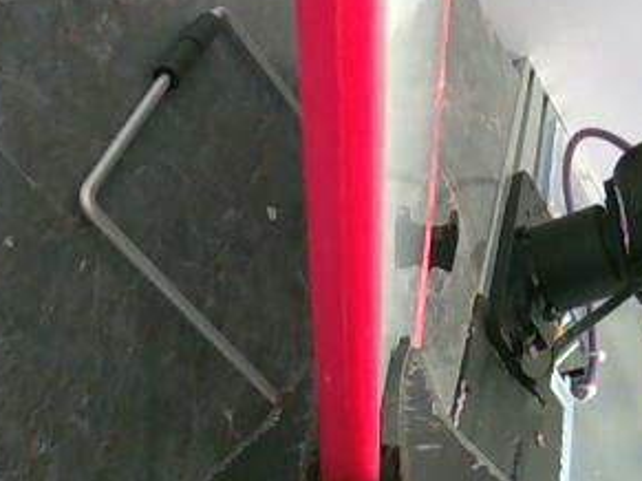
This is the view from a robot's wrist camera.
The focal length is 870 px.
**Question:** From this vantage point, how far off is the surface at (179, 418)? Measure in millimeters. Answer in JSON.
**Answer:** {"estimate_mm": 281}

**Question:** What's the depth to the surface at (506, 442)? Measure in millimeters. Answer in JSON.
**Answer:** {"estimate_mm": 481}

**Question:** What's the depth to the surface at (287, 142)? Measure in millimeters. Answer in JSON.
**Answer:** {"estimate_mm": 398}

**Question:** depth from camera for the surface at (111, 210)
Measure in millimeters. Answer in JSON.
**Answer:** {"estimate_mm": 288}

**Question:** With the surface at (56, 327) as zero, what's the depth of the surface at (457, 321)? Measure in millimeters. Answer in JSON.
**Answer:** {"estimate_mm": 235}

**Question:** Find the distance between the surface at (581, 435) and the camera. Measure in millimeters. Answer in JSON.
**Answer:** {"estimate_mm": 586}

